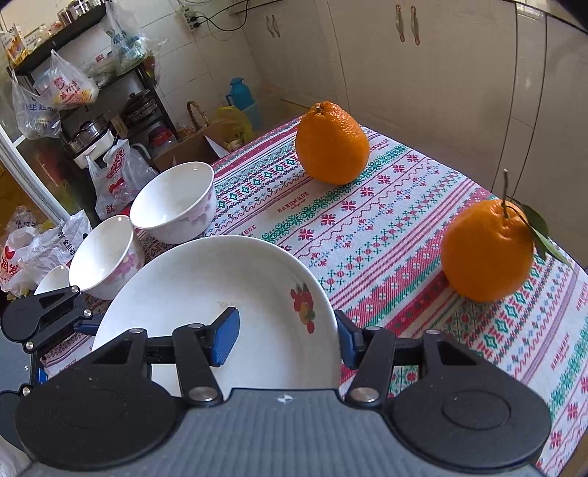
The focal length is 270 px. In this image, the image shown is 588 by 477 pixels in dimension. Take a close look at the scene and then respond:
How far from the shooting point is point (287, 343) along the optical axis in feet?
0.464

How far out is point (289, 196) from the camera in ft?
1.030

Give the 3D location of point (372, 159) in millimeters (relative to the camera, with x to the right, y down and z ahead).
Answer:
(110, -115, 315)

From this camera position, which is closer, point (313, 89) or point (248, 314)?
point (248, 314)

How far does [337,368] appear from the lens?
0.109m

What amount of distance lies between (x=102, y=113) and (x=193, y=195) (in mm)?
1286

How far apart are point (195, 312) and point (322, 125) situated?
8.03 inches

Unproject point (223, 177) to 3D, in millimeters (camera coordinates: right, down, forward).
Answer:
(-88, -108, 377)

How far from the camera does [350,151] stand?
257 millimetres

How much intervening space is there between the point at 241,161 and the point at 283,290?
0.937 feet

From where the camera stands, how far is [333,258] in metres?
0.250

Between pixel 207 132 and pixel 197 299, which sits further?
pixel 207 132

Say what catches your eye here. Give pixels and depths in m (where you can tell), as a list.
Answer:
- shelf (60,38)
- patterned tablecloth (386,228): 0.255 m

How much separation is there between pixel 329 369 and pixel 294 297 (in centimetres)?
4.8

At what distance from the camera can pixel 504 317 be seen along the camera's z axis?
6.67 inches

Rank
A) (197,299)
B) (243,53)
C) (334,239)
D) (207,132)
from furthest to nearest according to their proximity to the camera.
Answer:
(243,53), (207,132), (334,239), (197,299)

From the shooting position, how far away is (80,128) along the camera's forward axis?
1.074 meters

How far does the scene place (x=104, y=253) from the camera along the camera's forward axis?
30.6 cm
